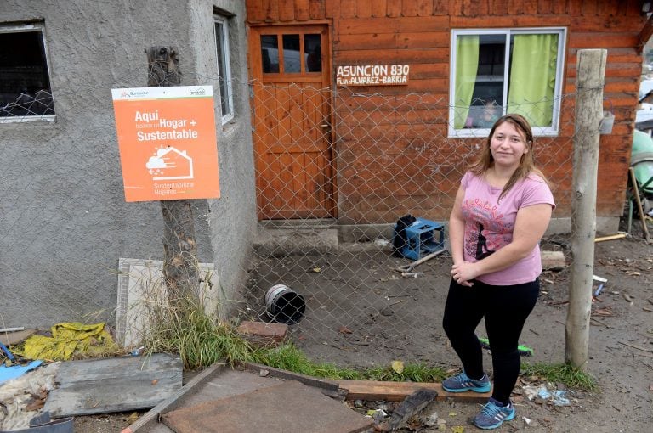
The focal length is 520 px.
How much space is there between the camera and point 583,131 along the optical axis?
337cm

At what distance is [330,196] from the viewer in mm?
7305

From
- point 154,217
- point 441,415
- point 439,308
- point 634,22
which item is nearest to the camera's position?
point 441,415

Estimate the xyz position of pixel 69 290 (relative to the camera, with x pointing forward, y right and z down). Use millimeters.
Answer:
(4613, -2271, 657)

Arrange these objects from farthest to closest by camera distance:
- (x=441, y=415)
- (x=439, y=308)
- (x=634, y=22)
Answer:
(x=634, y=22)
(x=439, y=308)
(x=441, y=415)

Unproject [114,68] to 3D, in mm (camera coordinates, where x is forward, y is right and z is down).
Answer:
(4188, -1700, -1189)

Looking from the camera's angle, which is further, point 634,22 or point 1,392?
point 634,22

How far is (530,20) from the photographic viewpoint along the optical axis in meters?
6.70

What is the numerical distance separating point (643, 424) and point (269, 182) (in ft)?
16.8

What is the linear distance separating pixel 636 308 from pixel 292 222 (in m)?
4.19

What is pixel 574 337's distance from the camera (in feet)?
11.8

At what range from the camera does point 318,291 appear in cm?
584

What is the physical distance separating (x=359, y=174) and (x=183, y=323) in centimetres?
394

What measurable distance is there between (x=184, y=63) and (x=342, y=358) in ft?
8.94

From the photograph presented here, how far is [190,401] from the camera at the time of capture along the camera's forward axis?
10.5 feet

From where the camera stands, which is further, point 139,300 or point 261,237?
point 261,237

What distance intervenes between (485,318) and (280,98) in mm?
4683

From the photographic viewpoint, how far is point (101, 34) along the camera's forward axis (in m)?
4.13

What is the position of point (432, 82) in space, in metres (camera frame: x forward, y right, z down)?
(6.85, 1.39, -1.76)

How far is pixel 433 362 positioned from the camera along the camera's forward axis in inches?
165

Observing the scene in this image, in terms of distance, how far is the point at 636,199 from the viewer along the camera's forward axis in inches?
293

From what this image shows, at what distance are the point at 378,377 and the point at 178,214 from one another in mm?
1838

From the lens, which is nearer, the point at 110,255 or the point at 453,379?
the point at 453,379
